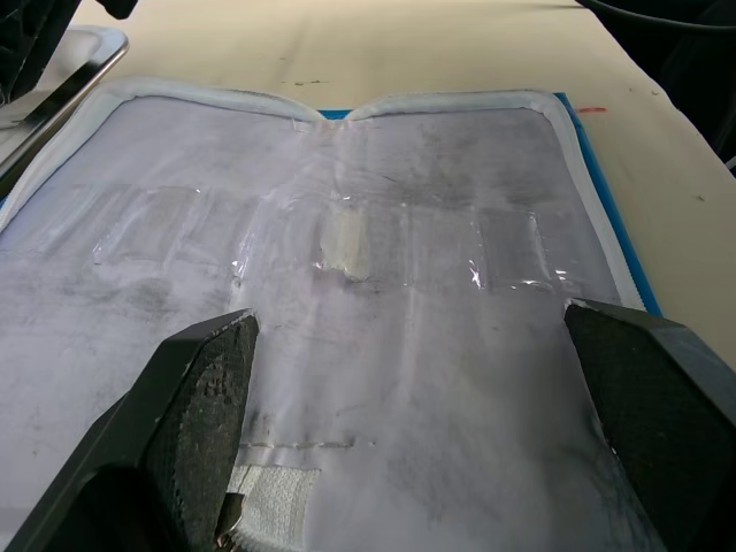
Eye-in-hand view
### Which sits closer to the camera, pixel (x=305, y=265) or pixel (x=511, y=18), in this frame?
pixel (x=305, y=265)

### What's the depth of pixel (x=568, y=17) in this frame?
0.241 m

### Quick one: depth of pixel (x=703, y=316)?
0.099 m

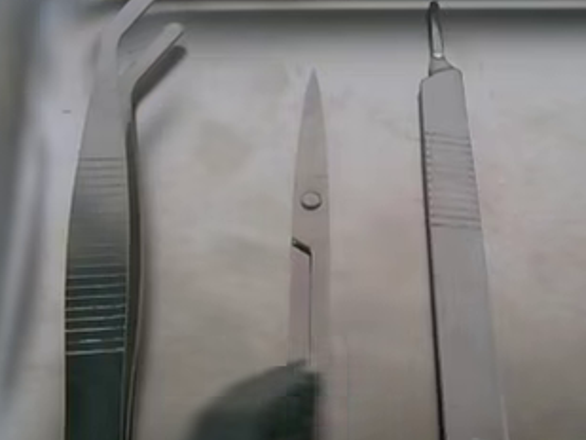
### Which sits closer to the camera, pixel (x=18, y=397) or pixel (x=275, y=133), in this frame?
pixel (x=18, y=397)

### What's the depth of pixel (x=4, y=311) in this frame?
0.118 m

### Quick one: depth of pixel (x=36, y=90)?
0.140 m

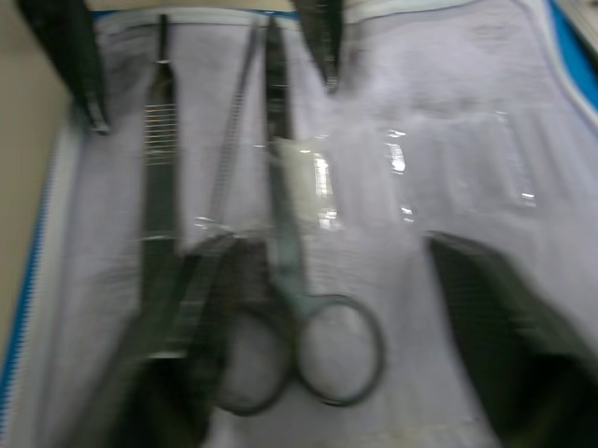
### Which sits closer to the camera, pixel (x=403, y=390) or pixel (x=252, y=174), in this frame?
pixel (x=403, y=390)

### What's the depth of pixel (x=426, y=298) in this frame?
0.104 m

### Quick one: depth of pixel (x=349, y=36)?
0.143 m

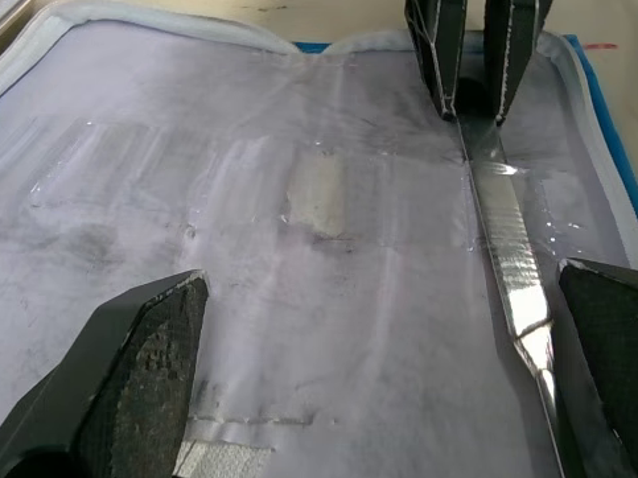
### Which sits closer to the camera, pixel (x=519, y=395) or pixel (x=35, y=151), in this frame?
pixel (x=519, y=395)

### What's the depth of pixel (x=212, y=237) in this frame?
0.117 m

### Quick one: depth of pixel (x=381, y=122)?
0.142 m

